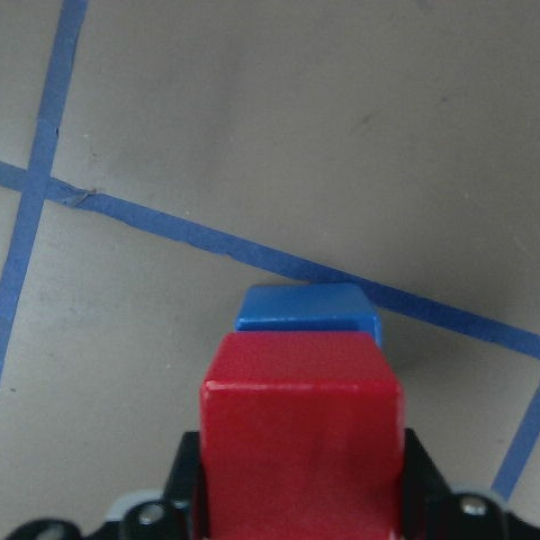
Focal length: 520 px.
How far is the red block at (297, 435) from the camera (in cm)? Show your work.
Physical size ≈ 5.1 cm
Opposite edges: (201, 435), (403, 435)
Size in the image = 403 - 201 = 202 px
Depth = focal length * physical size / size in the image = 520 * 5.1 / 202 = 13.1 cm
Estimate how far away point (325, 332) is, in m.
0.17
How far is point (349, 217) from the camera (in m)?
0.22
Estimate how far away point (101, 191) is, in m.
0.22
